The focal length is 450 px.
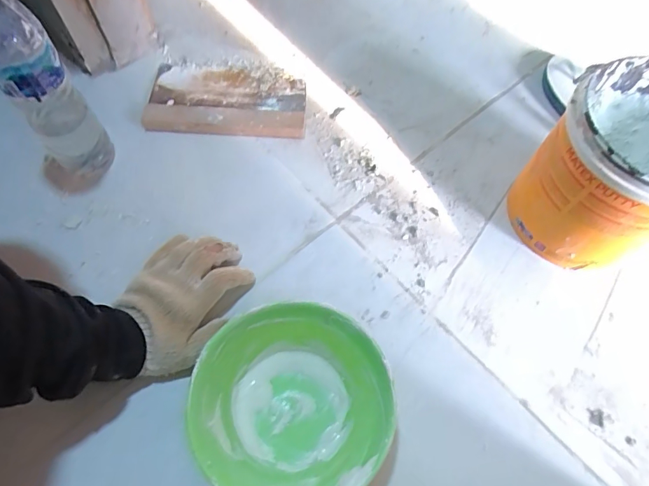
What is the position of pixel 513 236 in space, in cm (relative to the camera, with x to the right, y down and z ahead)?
(21.8, -0.7, 51.8)

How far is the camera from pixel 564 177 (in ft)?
1.409

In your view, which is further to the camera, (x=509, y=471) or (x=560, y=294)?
(x=560, y=294)

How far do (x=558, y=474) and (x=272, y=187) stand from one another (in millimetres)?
423

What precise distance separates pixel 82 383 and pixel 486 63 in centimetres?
62.8

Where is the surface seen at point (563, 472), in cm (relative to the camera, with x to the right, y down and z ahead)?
(22.3, 21.5, 41.3)

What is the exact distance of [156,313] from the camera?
41.5 centimetres

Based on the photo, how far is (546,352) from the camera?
1.512 feet

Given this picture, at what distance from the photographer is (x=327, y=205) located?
53.1 cm

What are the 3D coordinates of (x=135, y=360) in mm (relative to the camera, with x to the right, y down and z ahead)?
(-173, 108, 402)

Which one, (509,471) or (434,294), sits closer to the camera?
(509,471)

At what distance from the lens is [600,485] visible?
410 mm

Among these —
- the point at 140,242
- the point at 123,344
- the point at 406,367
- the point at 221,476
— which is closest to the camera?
the point at 221,476

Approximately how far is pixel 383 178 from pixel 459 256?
0.427 feet

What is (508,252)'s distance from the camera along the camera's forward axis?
0.508 metres

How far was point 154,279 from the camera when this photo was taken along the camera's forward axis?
1.436ft

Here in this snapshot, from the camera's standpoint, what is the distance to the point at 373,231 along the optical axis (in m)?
0.525

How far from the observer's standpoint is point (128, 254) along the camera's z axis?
1.601 ft

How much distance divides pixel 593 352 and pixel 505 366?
9.4cm

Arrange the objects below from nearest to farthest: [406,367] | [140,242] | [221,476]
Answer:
[221,476]
[406,367]
[140,242]

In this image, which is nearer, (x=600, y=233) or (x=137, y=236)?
(x=600, y=233)

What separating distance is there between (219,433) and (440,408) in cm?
21.1

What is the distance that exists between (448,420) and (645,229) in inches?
9.89
